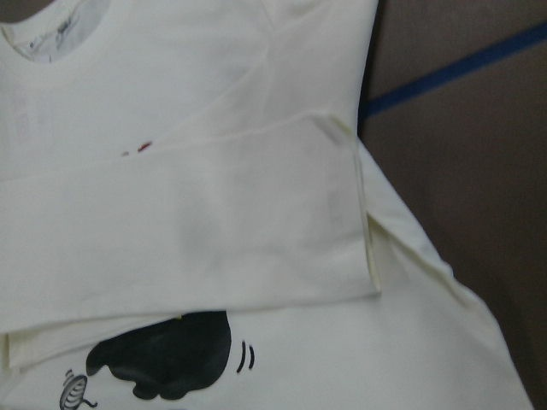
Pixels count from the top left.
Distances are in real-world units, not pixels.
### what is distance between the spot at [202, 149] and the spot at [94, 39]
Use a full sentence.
Going straight from the spot at [202, 149] to the spot at [94, 39] covers 6.4 inches.

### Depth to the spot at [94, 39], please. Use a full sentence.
Seen from the camera, the spot at [94, 39] lies at a depth of 14.0 inches.

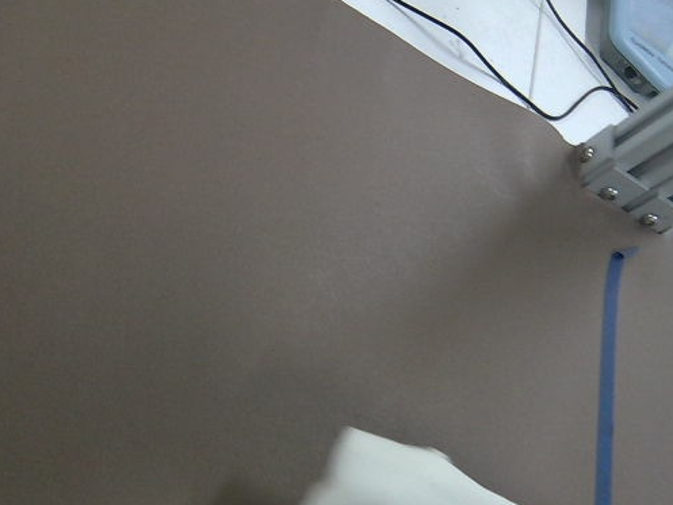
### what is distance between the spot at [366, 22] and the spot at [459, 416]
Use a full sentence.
Going straight from the spot at [366, 22] to the spot at [459, 416] covers 8.0 inches.

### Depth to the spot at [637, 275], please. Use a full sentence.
Seen from the camera, the spot at [637, 275] lies at a depth of 13.7 inches.

